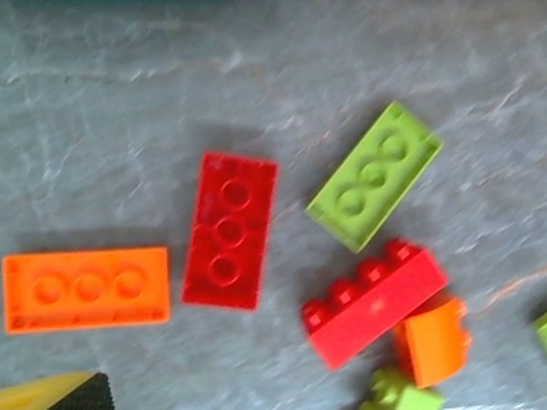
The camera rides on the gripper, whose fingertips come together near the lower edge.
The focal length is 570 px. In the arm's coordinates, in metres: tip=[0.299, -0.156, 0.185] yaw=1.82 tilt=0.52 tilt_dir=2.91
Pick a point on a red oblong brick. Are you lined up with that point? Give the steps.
Red oblong brick: at (229, 229)
Where the gripper would land: (273, 267)
Error right in the image ~ -0.020 m
Error up in the image ~ 0.019 m
Image right, in the arm's axes = (cos(yaw), sin(yaw)) = (cos(1.82), sin(1.82)) = (-0.247, 0.969)
Image up, in the arm's axes = (-sin(yaw), cos(yaw)) = (-0.969, -0.247)
Move = error right * image right + error up * image up = -0.020 * (-0.247, 0.969) + 0.019 * (-0.969, -0.247) = (-0.013, -0.024) m
Goal = tip + move = (0.299, -0.156) + (-0.013, -0.024) = (0.286, -0.180) m
Distance to move = sqrt((-0.013)**2 + (-0.024)**2) = 0.027 m
Lined up (within 0.02 m)? 0.027 >= 0.02, so no
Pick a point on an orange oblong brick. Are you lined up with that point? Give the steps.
Orange oblong brick: at (85, 288)
Where the gripper would land: (273, 267)
Error right in the image ~ -0.078 m
Error up in the image ~ -0.004 m
Image right, in the arm's axes = (cos(yaw), sin(yaw)) = (cos(1.82), sin(1.82)) = (-0.247, 0.969)
Image up, in the arm's axes = (-sin(yaw), cos(yaw)) = (-0.969, -0.247)
Move = error right * image right + error up * image up = -0.078 * (-0.247, 0.969) + (-0.004) * (-0.969, -0.247) = (0.023, -0.075) m
Goal = tip + move = (0.299, -0.156) + (0.023, -0.075) = (0.322, -0.231) m
Distance to move = sqrt(0.023**2 + (-0.075)**2) = 0.078 m
Lined up (within 0.02 m)? 0.078 >= 0.02, so no
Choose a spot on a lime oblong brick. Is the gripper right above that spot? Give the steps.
Lime oblong brick: at (373, 174)
Where the gripper would land: (273, 267)
Error right in the image ~ 0.046 m
Error up in the image ~ 0.042 m
Image right, in the arm's axes = (cos(yaw), sin(yaw)) = (cos(1.82), sin(1.82)) = (-0.247, 0.969)
Image up, in the arm's axes = (-sin(yaw), cos(yaw)) = (-0.969, -0.247)
Move = error right * image right + error up * image up = 0.046 * (-0.247, 0.969) + 0.042 * (-0.969, -0.247) = (-0.052, 0.034) m
Goal = tip + move = (0.299, -0.156) + (-0.052, 0.034) = (0.247, -0.122) m
Distance to move = sqrt((-0.052)**2 + 0.034**2) = 0.062 m
Lined up (within 0.02 m)? 0.062 >= 0.02, so no
